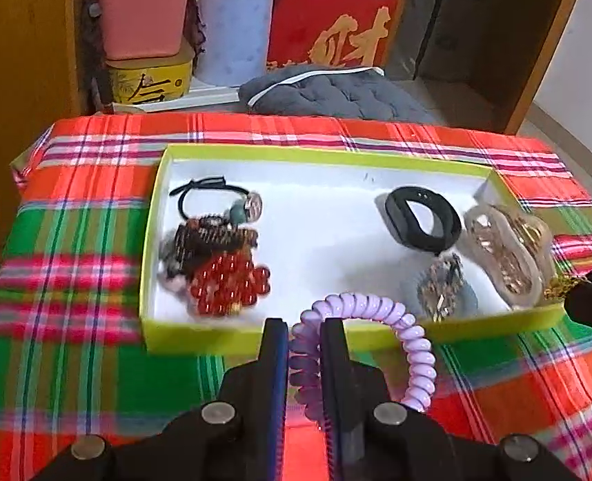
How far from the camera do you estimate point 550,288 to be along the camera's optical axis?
25.9cm

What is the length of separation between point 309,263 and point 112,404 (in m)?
0.151

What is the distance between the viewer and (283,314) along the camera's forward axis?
0.245 metres

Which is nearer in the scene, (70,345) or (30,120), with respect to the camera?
(70,345)

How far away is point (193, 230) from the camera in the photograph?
0.236 metres

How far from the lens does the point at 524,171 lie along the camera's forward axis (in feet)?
1.391

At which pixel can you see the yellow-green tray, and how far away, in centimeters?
(201, 337), 20.3 centimeters

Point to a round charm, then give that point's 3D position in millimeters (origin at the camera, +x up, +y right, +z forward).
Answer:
(254, 206), at (23, -28, 285)

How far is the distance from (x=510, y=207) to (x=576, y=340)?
0.118 metres

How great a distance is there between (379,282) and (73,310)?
0.192 metres

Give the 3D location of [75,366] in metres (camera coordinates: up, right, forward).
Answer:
(-0.068, -0.117, 0.197)

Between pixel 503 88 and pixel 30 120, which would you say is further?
pixel 503 88

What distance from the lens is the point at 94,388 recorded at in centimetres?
19.1

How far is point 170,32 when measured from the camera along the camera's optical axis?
0.809 m

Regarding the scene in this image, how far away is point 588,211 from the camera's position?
0.395 meters

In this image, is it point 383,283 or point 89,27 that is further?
point 89,27

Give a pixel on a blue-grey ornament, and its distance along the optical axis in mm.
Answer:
(439,285), 266 mm

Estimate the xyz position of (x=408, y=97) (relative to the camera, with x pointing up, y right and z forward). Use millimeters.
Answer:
(341, 269, 954)

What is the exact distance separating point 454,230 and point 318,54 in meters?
0.966

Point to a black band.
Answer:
[417, 216]

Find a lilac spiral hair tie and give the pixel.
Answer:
(367,345)

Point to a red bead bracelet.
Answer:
(228, 281)

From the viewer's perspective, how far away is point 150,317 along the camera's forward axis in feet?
0.681
